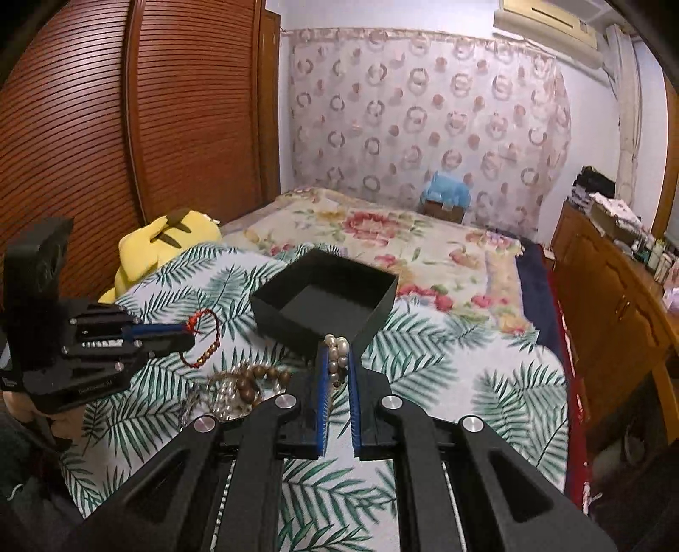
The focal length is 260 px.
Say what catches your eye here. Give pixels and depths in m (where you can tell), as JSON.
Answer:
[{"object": "open black box", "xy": [326, 304], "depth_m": 0.355}, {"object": "wooden bead bracelet", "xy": [254, 380]}, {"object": "floral cover", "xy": [382, 237], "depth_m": 1.139}, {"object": "yellow plush toy", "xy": [166, 250], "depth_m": 0.644}, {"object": "pearl necklace", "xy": [338, 353]}]

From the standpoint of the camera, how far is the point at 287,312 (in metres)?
0.341

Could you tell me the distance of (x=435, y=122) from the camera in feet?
5.231

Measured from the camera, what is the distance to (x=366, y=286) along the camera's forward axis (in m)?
0.341

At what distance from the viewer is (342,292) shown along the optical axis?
0.365 meters

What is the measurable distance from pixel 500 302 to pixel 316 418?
0.923 m

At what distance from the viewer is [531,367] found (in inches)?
10.23

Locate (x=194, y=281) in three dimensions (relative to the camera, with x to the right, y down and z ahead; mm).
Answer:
(-241, -8, 393)

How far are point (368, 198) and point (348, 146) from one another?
48.5 cm

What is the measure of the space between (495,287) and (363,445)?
0.996 metres

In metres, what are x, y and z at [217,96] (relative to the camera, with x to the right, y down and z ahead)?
(-0.545, -0.853, 0.850)

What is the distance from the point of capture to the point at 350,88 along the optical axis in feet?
5.422

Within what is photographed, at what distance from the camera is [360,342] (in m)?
0.265

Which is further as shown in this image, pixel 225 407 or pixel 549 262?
pixel 549 262

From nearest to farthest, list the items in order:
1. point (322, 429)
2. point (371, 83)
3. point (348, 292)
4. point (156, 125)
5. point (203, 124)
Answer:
point (322, 429) → point (348, 292) → point (156, 125) → point (203, 124) → point (371, 83)

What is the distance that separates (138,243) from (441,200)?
187.5 centimetres

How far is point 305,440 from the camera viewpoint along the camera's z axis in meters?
0.067

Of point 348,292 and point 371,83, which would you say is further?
point 371,83
